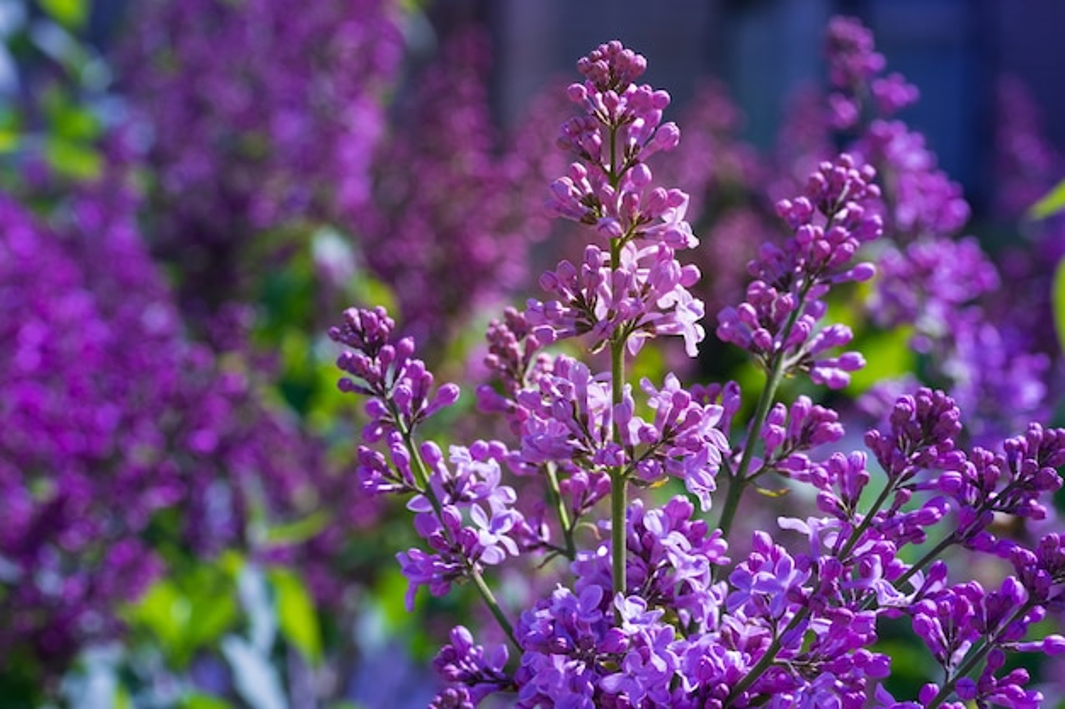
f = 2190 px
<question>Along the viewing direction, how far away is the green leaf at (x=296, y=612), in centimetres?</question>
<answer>around 94.7 cm</answer>
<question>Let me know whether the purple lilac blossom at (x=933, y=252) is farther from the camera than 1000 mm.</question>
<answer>nope</answer>
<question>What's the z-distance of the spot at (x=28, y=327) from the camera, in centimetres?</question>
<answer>around 86.7 cm</answer>
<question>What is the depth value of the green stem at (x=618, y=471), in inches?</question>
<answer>around 19.6 in</answer>
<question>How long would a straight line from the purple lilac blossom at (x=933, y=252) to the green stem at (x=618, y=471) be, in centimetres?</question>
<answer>around 24.7 cm</answer>
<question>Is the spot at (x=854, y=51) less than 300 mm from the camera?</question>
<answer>nope</answer>
